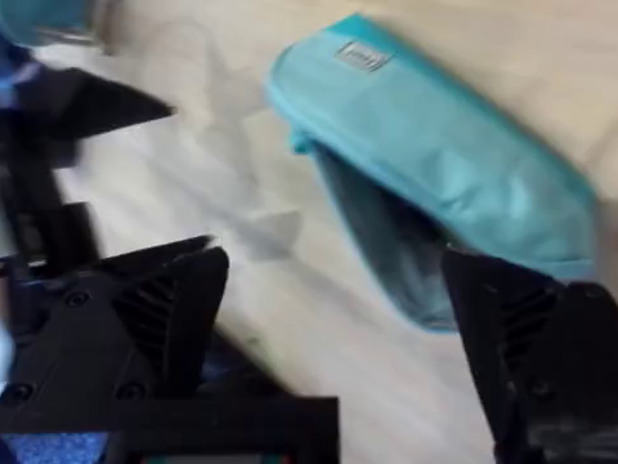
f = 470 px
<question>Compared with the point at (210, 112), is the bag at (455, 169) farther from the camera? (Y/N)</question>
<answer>N</answer>
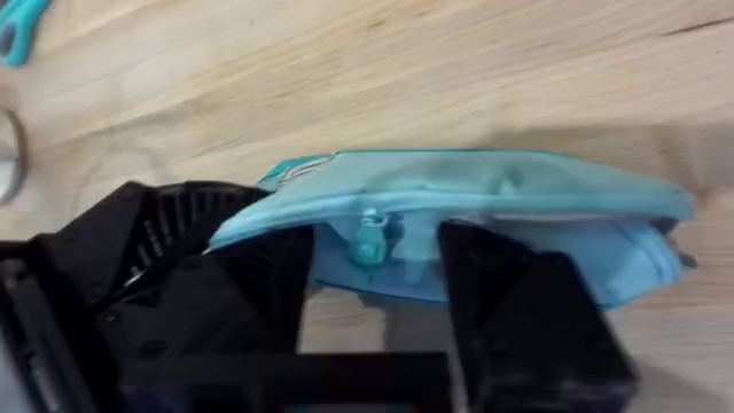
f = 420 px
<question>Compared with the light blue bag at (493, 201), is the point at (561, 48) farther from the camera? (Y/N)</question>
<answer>Y</answer>
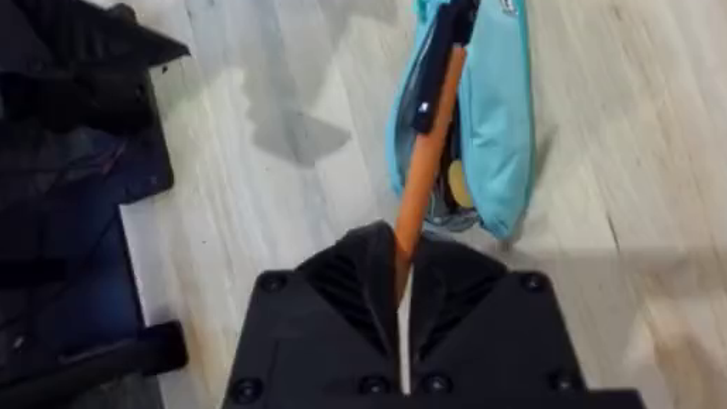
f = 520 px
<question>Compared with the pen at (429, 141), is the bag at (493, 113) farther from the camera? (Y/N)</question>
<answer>Y</answer>
